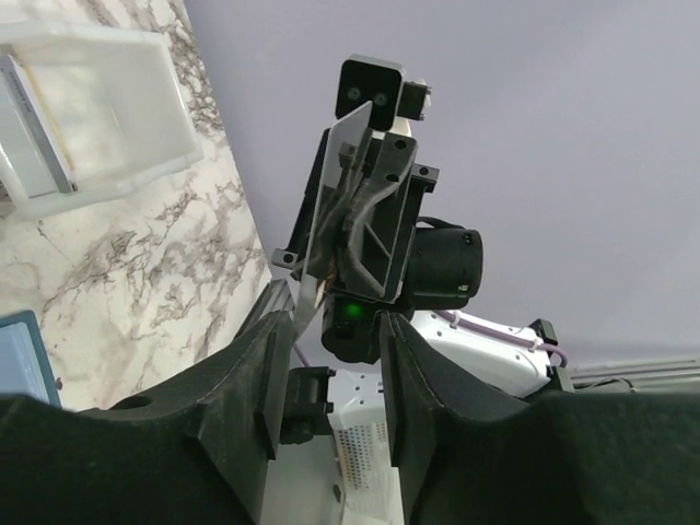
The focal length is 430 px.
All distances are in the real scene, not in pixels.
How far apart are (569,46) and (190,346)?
2.113ft

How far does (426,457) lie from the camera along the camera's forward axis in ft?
0.201

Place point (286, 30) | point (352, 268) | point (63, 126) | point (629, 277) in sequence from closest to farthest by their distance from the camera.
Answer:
point (352, 268), point (63, 126), point (286, 30), point (629, 277)

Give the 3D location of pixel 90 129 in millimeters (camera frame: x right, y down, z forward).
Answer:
(-252, -132, 405)

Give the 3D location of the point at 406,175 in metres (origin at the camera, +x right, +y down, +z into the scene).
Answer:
(0.032, -0.056, 0.262)

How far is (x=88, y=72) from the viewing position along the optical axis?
1.337ft

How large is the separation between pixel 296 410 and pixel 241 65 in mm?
517

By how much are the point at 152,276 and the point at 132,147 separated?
14.0 cm

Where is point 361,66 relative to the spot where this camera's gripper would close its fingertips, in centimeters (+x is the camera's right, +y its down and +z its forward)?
(1.2, -15.0, 12.8)

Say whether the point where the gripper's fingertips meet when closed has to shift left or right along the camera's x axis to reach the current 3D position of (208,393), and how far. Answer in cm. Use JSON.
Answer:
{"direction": "left", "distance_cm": 2.0}

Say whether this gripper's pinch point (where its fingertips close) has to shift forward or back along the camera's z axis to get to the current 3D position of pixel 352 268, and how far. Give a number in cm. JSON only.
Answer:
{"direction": "forward", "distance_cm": 4.7}

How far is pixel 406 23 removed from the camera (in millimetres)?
607

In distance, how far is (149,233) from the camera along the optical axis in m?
0.473

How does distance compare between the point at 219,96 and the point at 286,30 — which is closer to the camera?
the point at 286,30

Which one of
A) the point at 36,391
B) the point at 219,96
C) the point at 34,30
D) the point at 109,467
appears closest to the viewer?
the point at 109,467

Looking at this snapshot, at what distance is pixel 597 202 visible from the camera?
0.683 m

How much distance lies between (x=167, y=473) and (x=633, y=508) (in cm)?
5.1

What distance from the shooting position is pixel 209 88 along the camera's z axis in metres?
0.658

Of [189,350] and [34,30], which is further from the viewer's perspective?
[189,350]

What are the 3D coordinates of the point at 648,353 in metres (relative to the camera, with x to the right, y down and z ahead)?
(0.555, 0.162, 0.800)

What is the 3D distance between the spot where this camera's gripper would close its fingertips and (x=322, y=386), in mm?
414

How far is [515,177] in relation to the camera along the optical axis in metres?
0.684

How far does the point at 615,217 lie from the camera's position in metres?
0.689

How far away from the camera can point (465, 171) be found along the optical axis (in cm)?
69.0

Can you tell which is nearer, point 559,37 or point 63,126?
point 63,126

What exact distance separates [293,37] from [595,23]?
420 millimetres

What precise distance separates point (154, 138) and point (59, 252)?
153 mm
